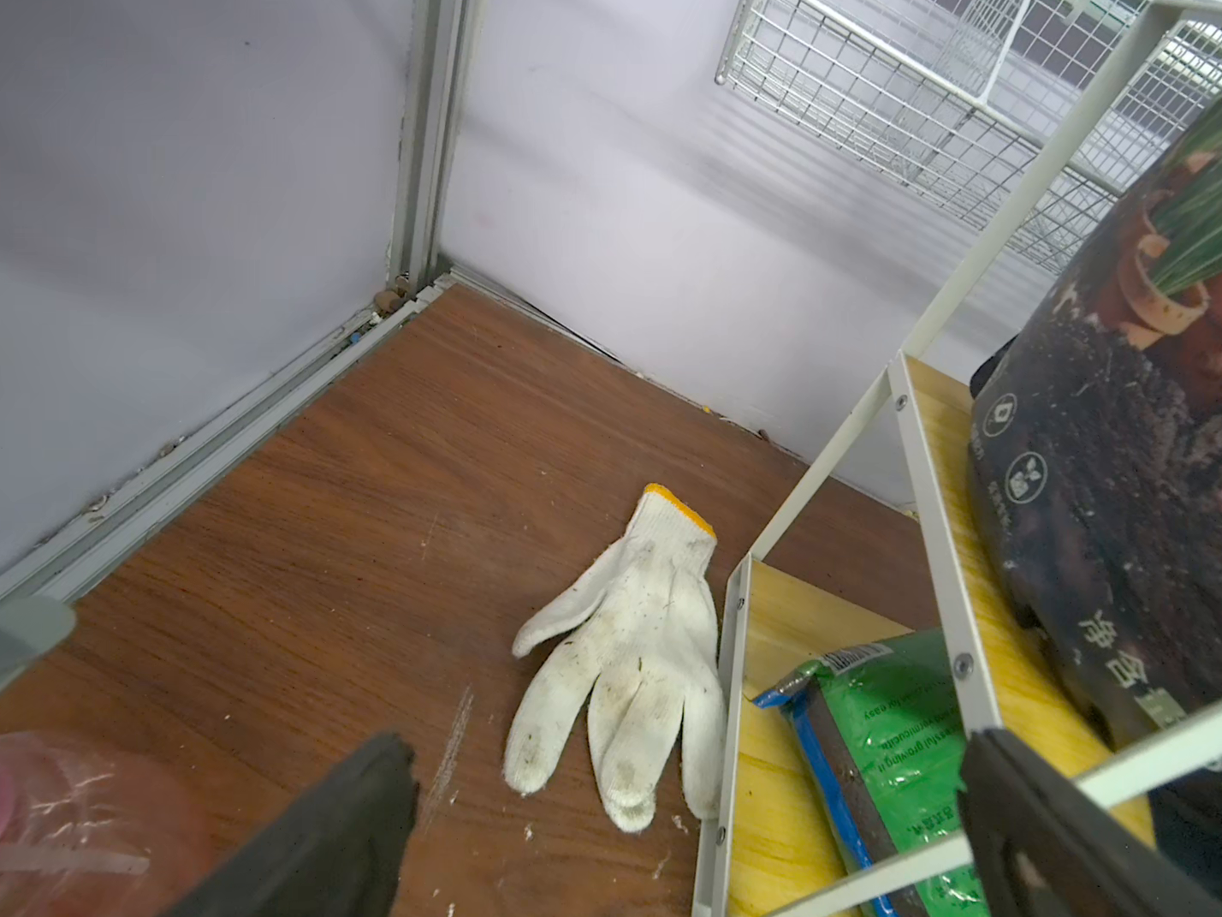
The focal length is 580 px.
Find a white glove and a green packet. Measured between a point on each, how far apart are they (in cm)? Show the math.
White glove: pixel (640, 649), depth ≈ 33.7 cm
Green packet: pixel (869, 703), depth ≈ 27.6 cm
Gap in the image plane ≈ 11.3 cm
Depth gap = 33.7 - 27.6 = 6.1 cm
Straight-line distance = sqrt(gap in the image plane^2 + depth gap^2) = sqrt(11.3^2 + 6.1^2) = 12.8 cm
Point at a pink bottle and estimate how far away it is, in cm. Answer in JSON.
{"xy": [24, 842], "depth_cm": 14.7}
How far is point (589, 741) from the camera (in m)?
0.306
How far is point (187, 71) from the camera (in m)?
0.274
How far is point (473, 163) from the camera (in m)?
0.501
